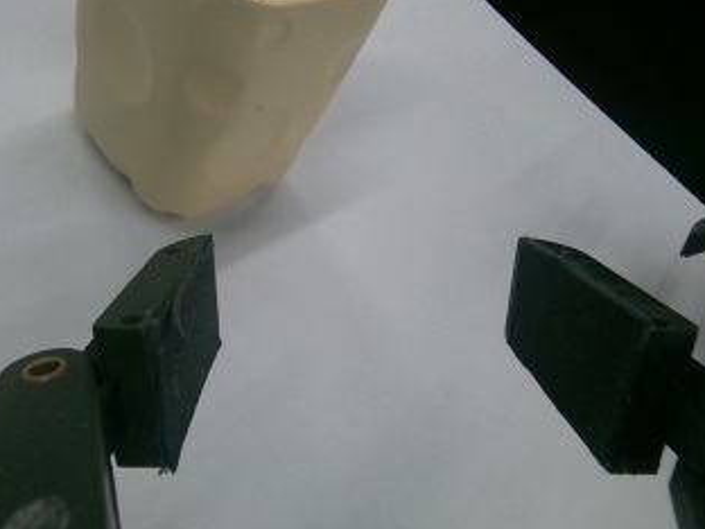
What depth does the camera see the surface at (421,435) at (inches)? 8.4
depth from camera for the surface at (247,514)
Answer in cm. 16.3
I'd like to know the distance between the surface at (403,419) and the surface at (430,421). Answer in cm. 1.4
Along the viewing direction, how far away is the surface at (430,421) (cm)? 21.8
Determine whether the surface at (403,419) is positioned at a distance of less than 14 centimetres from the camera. no
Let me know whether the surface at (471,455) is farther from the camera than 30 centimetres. no
